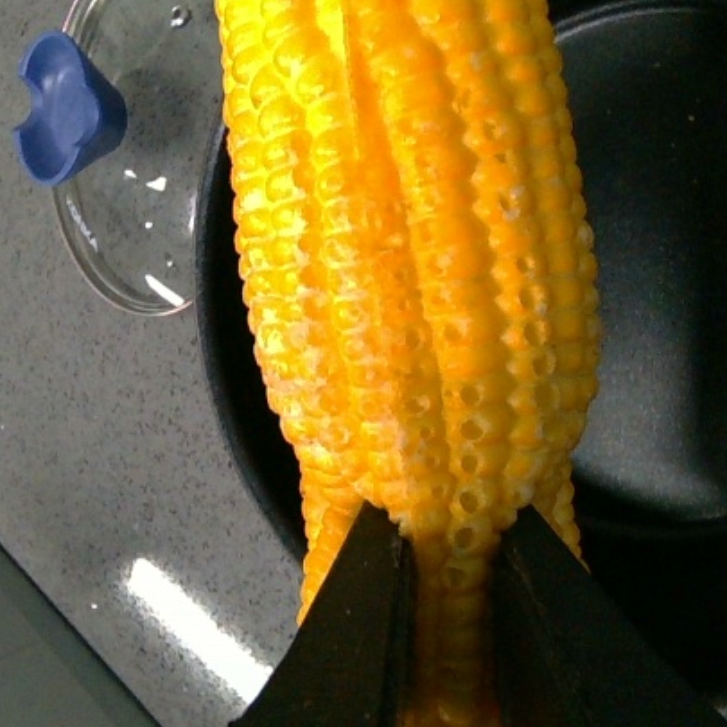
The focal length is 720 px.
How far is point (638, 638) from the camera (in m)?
0.07
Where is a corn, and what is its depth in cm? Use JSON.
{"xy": [401, 254], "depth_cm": 8.4}
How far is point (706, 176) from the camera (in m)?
0.18
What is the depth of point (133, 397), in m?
0.35
